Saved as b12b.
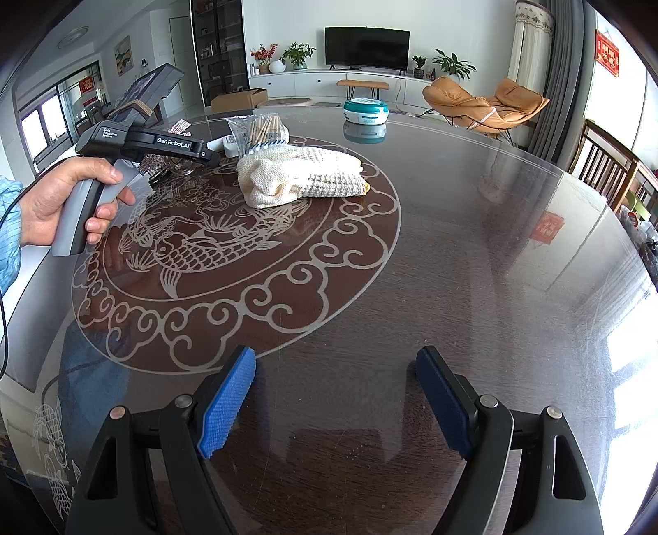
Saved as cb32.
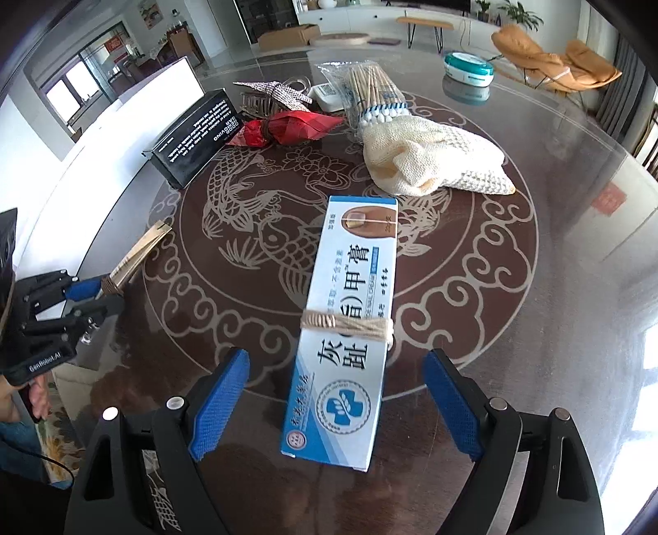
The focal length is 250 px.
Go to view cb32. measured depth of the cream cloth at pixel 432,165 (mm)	124
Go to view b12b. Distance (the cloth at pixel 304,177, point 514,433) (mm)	189
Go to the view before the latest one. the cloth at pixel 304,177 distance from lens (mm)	174
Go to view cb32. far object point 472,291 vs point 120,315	point 120,315
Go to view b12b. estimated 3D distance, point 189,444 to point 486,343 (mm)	144
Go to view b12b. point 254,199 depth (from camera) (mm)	176
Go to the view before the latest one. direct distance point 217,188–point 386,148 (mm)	201
